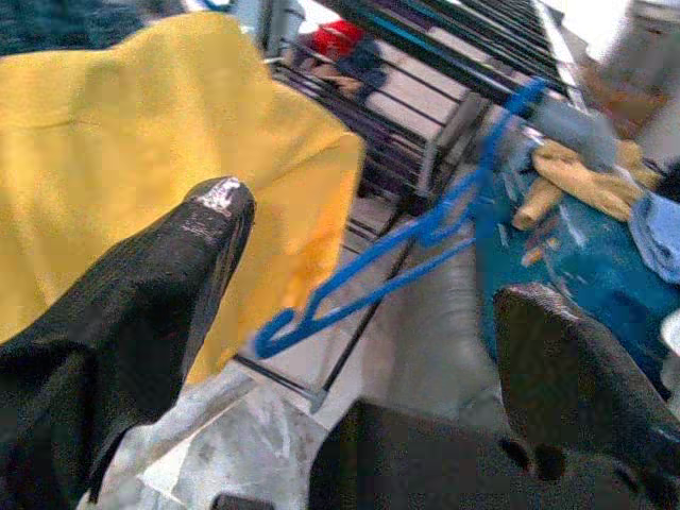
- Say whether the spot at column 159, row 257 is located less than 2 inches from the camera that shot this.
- no
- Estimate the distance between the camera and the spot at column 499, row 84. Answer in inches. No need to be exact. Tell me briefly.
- Looks like 12 inches.
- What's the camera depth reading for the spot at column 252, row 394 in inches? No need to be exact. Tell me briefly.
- Roughly 38 inches.
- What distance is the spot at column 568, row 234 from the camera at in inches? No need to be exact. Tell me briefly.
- Maybe 27 inches.
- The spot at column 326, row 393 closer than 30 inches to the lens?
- no
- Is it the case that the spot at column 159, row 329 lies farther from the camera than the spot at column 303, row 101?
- no
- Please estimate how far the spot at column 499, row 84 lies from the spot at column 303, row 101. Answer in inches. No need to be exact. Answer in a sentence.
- That's roughly 6 inches.
